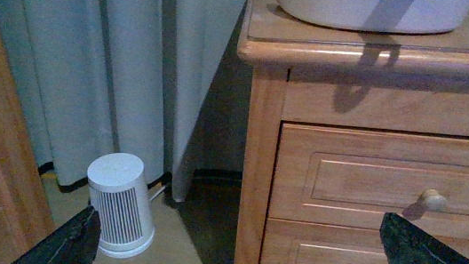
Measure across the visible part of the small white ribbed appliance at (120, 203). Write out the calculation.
Real size: about 22.4 cm
Opposite edges: (112, 153), (129, 256)
Apparent size = sqrt((129 - 112)^2 + (256 - 153)^2) = 104 px
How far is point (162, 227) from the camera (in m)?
0.83
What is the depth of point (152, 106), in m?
0.75
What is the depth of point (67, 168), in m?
0.81
